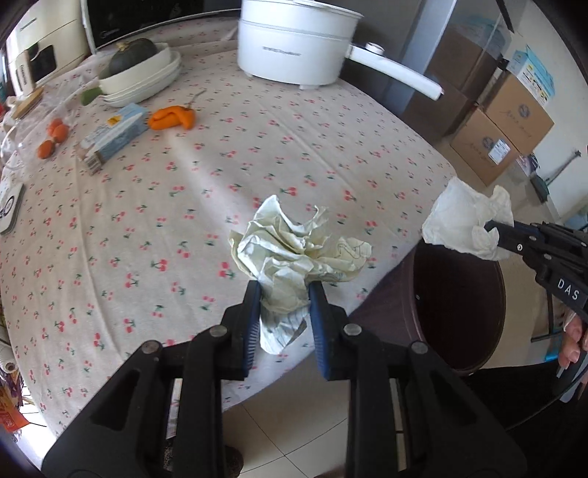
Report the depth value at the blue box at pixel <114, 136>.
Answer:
8.6 inches
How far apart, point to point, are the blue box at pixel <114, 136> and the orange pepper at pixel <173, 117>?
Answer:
3.4 inches
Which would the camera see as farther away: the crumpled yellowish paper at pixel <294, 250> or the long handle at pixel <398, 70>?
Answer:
The long handle
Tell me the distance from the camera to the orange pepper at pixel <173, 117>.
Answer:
9.6 inches
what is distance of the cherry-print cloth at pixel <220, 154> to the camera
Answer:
9.5 inches
